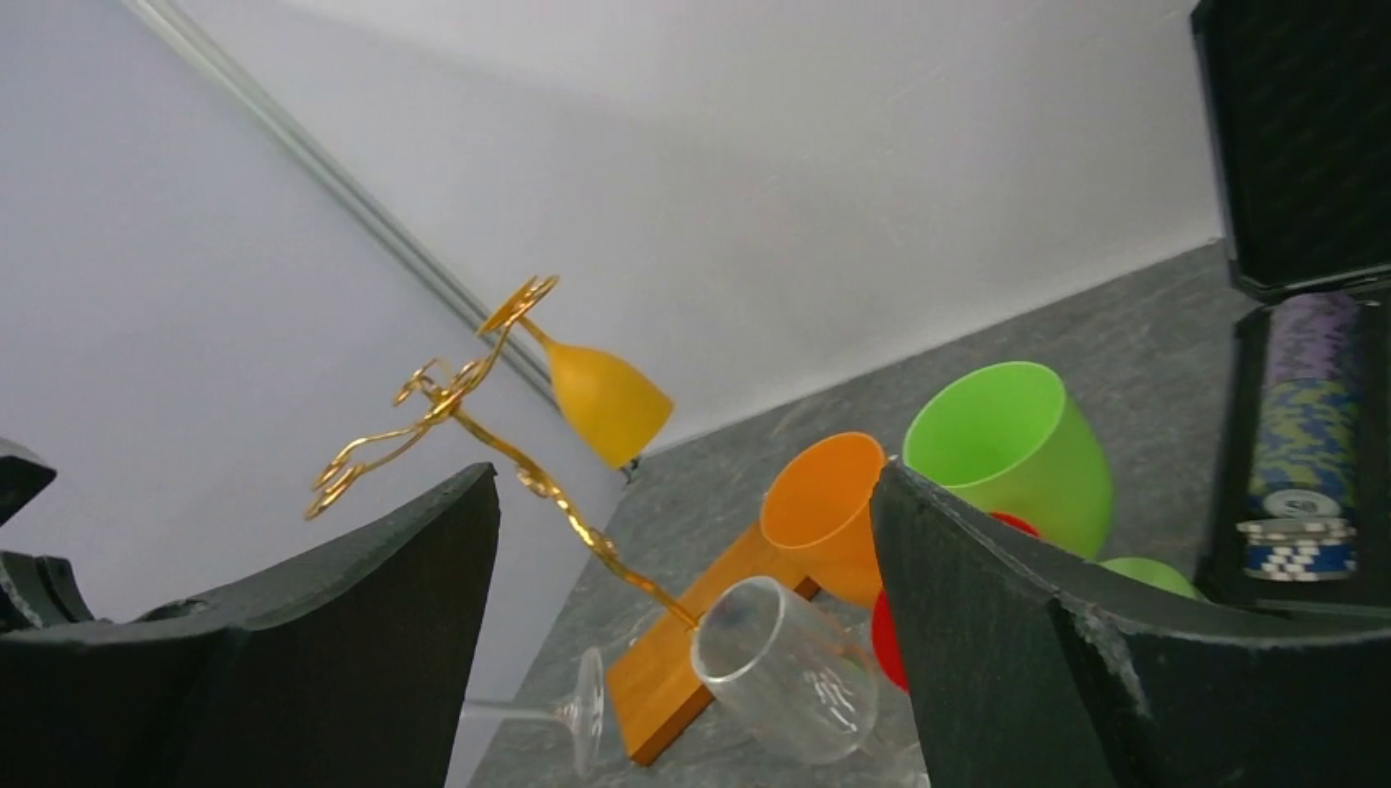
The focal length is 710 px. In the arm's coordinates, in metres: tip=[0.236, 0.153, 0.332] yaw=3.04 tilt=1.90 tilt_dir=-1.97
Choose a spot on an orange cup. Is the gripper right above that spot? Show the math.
Orange cup: at (814, 517)
Going straight down, the gripper lands: below the picture
Error right in the picture ≈ -0.055 m
Error up in the picture ≈ 0.228 m
Picture right, in the arm's axes = (cos(yaw), sin(yaw)) = (cos(3.04), sin(3.04)) = (-0.995, 0.101)
Picture up, in the arm's axes = (-sin(yaw), cos(yaw)) = (-0.101, -0.995)
Move = error right * picture right + error up * picture up = -0.055 * (-0.995, 0.101) + 0.228 * (-0.101, -0.995) = (0.032, -0.232) m
New position = tip + move = (0.236, 0.153) + (0.032, -0.232) = (0.268, -0.079) m
Distance to move = sqrt(0.032^2 + (-0.232)^2) = 0.234 m
Lined up (within 0.02 m)? 0.234 >= 0.02, so no
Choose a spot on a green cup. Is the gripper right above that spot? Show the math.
Green cup: at (1001, 444)
Going straight down, the gripper lands: below the picture
Error right in the picture ≈ 0.057 m
Error up in the picture ≈ 0.201 m
Picture right, in the arm's axes = (cos(yaw), sin(yaw)) = (cos(3.04), sin(3.04)) = (-0.995, 0.101)
Picture up, in the arm's axes = (-sin(yaw), cos(yaw)) = (-0.101, -0.995)
Move = error right * picture right + error up * picture up = 0.057 * (-0.995, 0.101) + 0.201 * (-0.101, -0.995) = (-0.077, -0.194) m
New position = tip + move = (0.236, 0.153) + (-0.077, -0.194) = (0.159, -0.041) m
Distance to move = sqrt((-0.077)^2 + (-0.194)^2) = 0.209 m
Lined up (within 0.02 m)? 0.209 >= 0.02, so no
